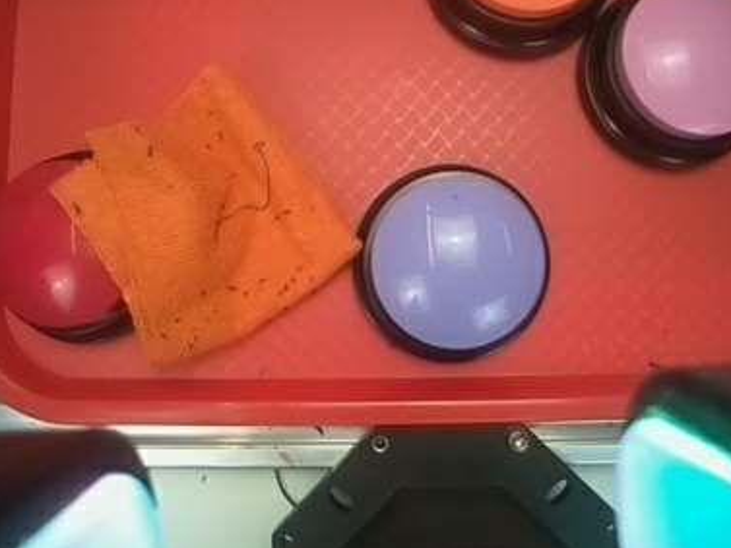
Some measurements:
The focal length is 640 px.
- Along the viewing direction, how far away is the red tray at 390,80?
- It's roughly 31.5 cm from the lens.
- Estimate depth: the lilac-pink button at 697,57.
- Somewhere near 27.5 cm.
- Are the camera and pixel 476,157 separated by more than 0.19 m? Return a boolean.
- True
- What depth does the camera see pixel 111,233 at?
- Roughly 27.8 cm from the viewpoint.
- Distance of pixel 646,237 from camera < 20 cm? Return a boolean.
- False
